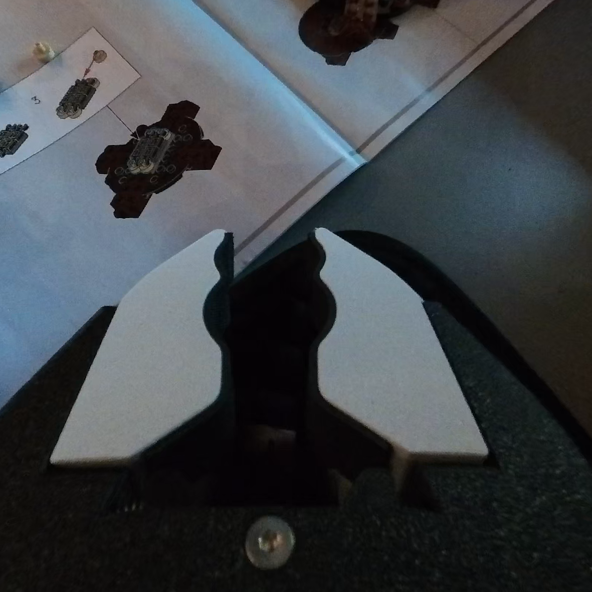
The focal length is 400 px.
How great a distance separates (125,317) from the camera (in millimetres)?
89

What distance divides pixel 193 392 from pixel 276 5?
20.7 centimetres

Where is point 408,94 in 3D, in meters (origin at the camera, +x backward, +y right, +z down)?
(-0.195, 0.054, -0.100)

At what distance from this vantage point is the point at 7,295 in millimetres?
141

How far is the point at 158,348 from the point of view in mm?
82

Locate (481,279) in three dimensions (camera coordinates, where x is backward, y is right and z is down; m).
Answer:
(-0.176, 0.077, -0.008)

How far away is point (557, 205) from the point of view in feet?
0.633

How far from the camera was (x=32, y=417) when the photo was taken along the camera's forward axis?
0.226ft

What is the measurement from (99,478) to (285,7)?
0.223m

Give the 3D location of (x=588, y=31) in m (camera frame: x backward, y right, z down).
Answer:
(-0.228, 0.164, -0.151)

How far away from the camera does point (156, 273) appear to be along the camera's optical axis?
0.338ft

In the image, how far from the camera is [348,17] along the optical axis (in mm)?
189

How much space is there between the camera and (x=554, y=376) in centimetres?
17.1

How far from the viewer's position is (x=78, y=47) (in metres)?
0.167
